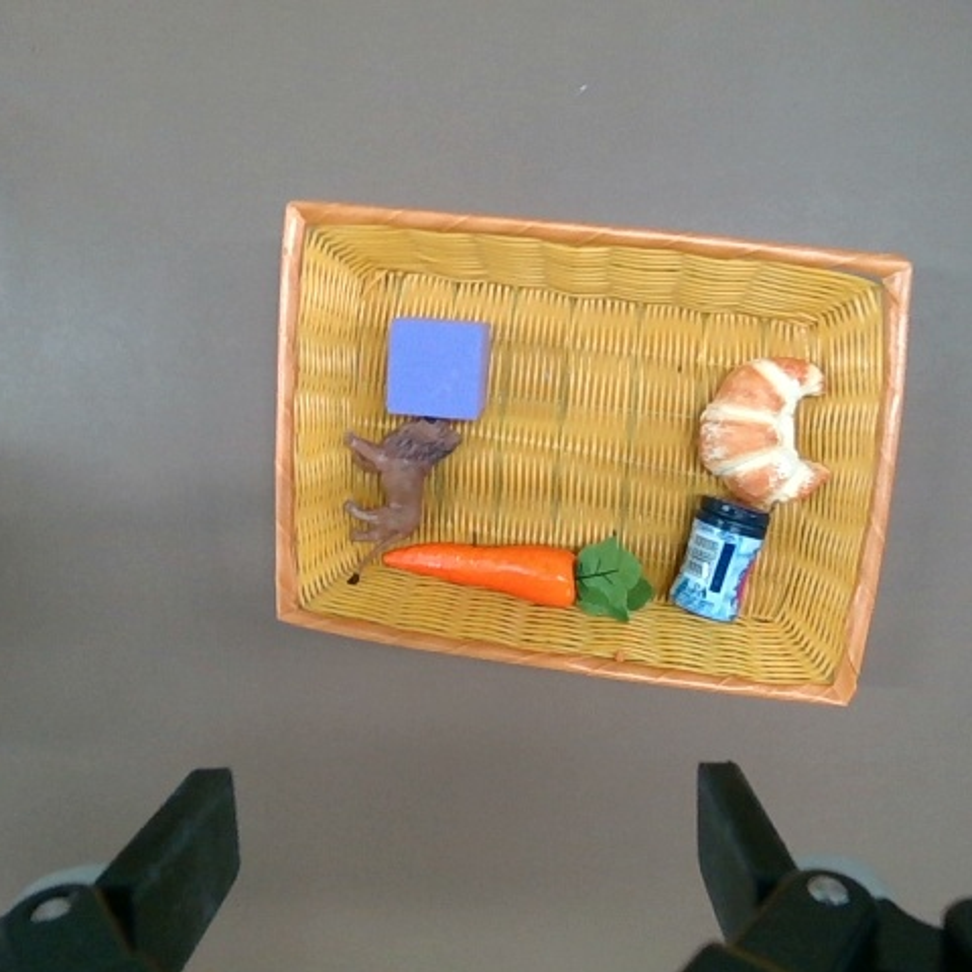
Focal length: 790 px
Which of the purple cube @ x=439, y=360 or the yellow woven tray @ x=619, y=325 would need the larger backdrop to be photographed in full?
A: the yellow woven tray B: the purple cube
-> A
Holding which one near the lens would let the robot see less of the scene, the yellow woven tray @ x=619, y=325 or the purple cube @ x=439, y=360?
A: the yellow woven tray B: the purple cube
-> A
